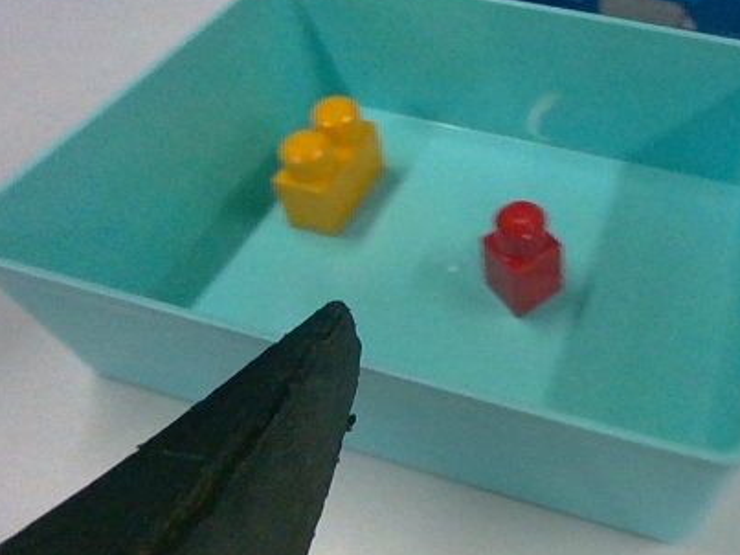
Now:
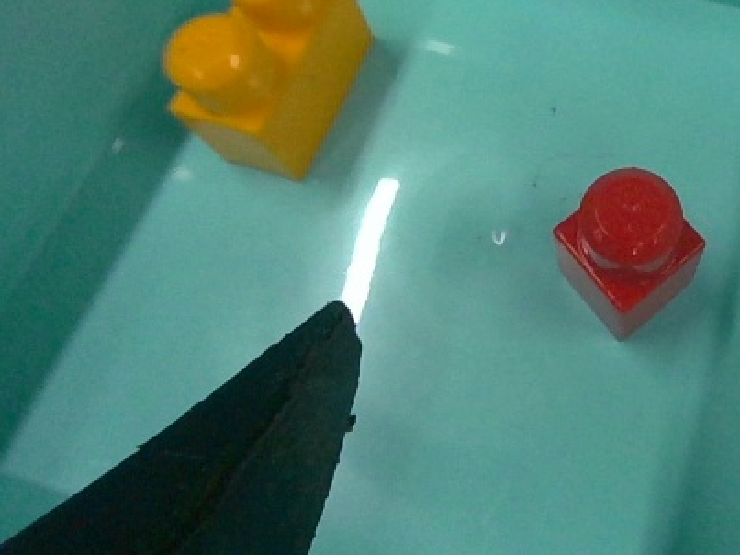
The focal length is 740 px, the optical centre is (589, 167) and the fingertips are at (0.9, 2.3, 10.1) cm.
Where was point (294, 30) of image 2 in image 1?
[347, 146]
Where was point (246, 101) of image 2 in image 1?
[318, 176]
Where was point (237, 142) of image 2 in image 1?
[304, 206]
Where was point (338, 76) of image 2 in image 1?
[364, 179]
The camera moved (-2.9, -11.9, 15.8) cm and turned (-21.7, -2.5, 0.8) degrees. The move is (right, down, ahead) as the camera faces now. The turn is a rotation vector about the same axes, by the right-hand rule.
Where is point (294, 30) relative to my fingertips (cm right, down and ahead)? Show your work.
Same point in image 1: (347, 146)
Lens distortion: small
Corrected for the turn = (347, 146) rotated by (21.7, 2.5, -0.8) degrees = (361, -146)
Parallax in y = -146 - 30 = -176 px
Pixels from centre = -146 - 167 = -313 px
Depth = (focal length * move down - pixels from centre * move ahead) / parallax = (740 * (-11.9) - (-313) * 15.8) / (-176) = (-8806 - (-4945.4)) / (-176) = -3860.6 / (-176) = 21.9 cm
Right of the camera = (x - centre x) * depth / focal length = (294 - 589) * 21.9 / 740 = -8.7 cm
Down from the camera = (y - centre y) * depth / focal length = (30 - 167) * 21.9 / 740 = -4.1 cm
From the fingertips = (right, down, depth) - fingertips = (-8.7, -4.1, 21.9) - (0.9, 2.3, 10.1) = (-9.6, -6.4, 11.8) cm
Between the fingers? no
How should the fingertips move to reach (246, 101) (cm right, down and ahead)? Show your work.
Same point in image 1: (318, 176)
Lens distortion: small
Corrected for the turn = (318, 176) rotated by (21.7, 2.5, -0.8) degrees = (335, -111)
Parallax in y = -111 - 101 = -212 px
Pixels from centre = -111 - 167 = -278 px
Depth = (focal length * move down - pixels from centre * move ahead) / parallax = (740 * (-11.9) - (-278) * 15.8) / (-212) = (-8806 - (-4392.4)) / (-212) = -4413.6 / (-212) = 20.8 cm
Right of the camera = (x - centre x) * depth / focal length = (246 - 589) * 20.8 / 740 = -9.6 cm
Down from the camera = (y - centre y) * depth / focal length = (101 - 167) * 20.8 / 740 = -1.9 cm
From the fingertips = (right, down, depth) - fingertips = (-9.6, -1.9, 20.8) - (0.9, 2.3, 10.1) = (-10.5, -4.2, 10.7) cm
Between the fingers? no
